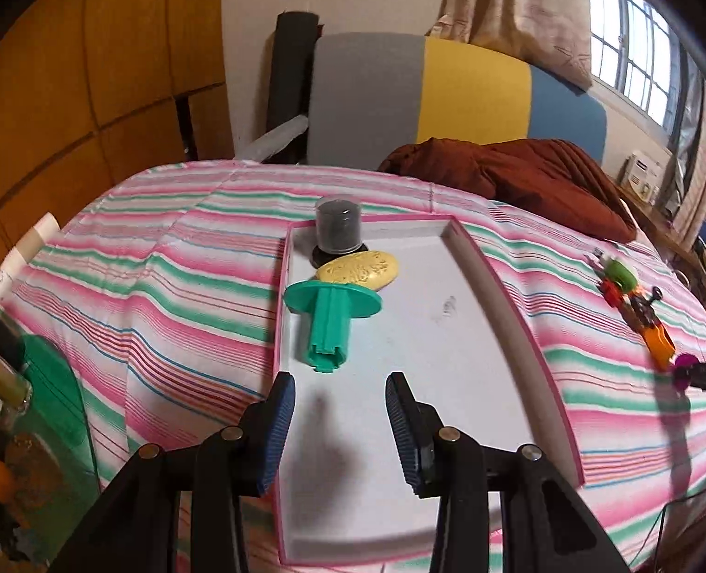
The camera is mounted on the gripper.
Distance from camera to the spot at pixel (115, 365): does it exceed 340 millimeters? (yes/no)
no
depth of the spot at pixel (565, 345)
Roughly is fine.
about 219 millimeters
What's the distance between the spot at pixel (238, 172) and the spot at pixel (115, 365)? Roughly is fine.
about 401 millimeters
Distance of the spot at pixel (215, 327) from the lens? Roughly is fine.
about 228 millimeters
